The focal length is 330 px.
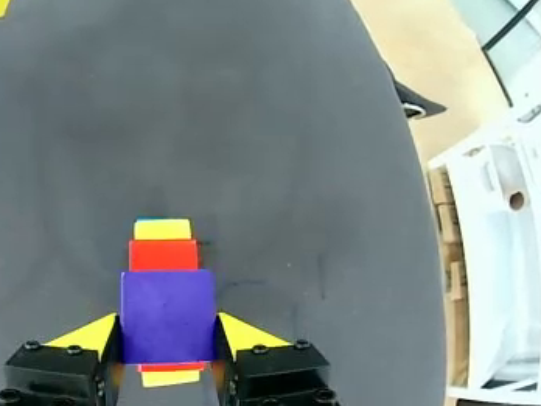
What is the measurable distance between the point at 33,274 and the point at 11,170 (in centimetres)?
9.4

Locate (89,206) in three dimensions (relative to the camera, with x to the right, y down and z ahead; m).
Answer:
(-0.142, 0.003, 0.233)

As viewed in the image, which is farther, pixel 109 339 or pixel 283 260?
pixel 283 260

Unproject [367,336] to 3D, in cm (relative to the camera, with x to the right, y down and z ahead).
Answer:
(10.1, 12.7, 29.4)

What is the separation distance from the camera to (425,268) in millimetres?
345

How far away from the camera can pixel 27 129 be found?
22.7 centimetres

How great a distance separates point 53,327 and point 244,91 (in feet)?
0.915

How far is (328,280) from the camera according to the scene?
0.294m

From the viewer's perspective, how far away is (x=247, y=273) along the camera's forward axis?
268 millimetres

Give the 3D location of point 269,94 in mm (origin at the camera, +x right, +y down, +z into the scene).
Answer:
(3, -112, 329)

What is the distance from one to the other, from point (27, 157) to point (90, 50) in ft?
0.433

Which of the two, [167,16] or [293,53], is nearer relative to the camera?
[167,16]

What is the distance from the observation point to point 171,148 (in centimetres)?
27.3

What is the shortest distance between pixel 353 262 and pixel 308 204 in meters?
0.072

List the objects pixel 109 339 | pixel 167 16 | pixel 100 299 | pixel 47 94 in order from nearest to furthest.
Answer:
pixel 109 339 < pixel 100 299 < pixel 47 94 < pixel 167 16

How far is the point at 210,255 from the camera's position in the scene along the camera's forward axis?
0.260 m

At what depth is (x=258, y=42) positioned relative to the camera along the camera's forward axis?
348mm

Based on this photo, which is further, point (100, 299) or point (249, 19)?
point (249, 19)

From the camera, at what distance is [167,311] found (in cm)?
10.6

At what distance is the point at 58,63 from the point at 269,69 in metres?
0.223

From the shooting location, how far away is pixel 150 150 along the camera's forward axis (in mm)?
265

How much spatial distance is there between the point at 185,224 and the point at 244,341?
0.089 metres

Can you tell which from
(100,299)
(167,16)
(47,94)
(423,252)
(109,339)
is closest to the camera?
(109,339)
